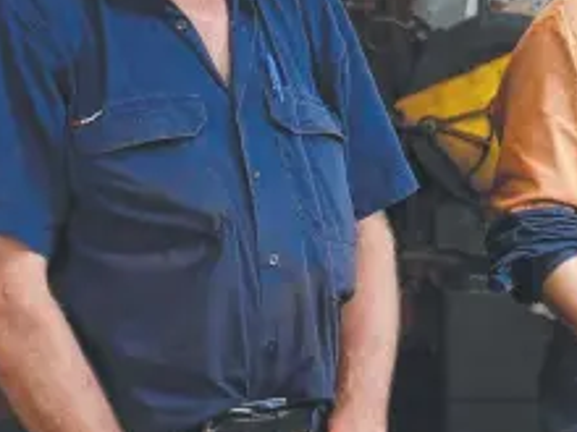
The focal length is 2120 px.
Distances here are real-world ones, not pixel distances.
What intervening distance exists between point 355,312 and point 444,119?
221cm

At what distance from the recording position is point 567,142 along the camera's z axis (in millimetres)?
2370

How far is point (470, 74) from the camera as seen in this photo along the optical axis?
4.15 metres

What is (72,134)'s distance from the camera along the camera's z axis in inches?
72.1

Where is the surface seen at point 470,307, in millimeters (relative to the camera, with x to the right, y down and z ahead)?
(309, 156, 3592)

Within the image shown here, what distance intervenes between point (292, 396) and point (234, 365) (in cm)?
7

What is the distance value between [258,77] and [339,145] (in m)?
0.11

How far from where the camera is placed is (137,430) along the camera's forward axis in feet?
6.03

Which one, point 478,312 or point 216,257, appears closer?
point 216,257

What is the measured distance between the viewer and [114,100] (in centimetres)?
183

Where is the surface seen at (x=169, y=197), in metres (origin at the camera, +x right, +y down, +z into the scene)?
(-0.10, -0.02, 1.82)

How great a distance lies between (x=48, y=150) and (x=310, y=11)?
0.30 m

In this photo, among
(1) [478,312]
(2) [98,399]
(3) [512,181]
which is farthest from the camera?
(1) [478,312]

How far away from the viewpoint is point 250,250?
1.84 meters

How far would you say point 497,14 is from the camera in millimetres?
4277

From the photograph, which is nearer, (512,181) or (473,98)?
(512,181)

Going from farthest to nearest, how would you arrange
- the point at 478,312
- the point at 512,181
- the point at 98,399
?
the point at 478,312 → the point at 512,181 → the point at 98,399

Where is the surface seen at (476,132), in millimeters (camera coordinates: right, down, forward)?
(364, -163, 4102)

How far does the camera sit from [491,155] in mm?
4062

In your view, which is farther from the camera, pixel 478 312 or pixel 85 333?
pixel 478 312

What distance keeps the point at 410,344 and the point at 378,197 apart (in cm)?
185

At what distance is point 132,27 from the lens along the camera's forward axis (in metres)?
1.87

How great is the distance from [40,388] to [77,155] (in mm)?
201
